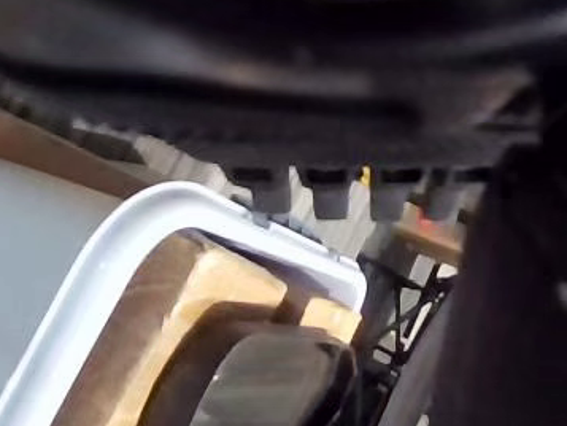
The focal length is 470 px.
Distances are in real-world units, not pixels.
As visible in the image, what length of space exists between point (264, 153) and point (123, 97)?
0.069 ft

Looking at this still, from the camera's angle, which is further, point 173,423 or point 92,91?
point 173,423

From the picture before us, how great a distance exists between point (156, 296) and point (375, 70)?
0.336 meters

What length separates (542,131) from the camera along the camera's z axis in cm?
5.2

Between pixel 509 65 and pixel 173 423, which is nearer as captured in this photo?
pixel 509 65

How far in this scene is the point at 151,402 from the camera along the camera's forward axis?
0.370 m

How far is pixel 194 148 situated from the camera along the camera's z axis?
0.072 metres

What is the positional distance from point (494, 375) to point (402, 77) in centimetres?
3.5

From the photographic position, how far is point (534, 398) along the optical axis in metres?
0.047

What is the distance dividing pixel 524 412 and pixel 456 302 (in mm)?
16

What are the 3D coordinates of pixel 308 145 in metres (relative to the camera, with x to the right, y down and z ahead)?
(0.004, -0.009, 0.068)

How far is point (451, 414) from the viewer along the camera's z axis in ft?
0.190

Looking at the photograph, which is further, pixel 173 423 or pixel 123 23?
pixel 173 423

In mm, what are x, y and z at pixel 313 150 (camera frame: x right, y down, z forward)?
(5, -9, 70)

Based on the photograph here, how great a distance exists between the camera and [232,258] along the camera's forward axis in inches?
15.77

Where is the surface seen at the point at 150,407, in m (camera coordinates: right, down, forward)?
(-0.100, 0.148, 0.371)

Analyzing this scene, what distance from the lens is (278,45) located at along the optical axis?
5.0 cm

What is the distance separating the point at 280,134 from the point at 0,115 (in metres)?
0.603

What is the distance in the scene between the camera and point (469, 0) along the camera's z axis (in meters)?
0.044

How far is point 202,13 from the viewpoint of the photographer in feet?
0.160
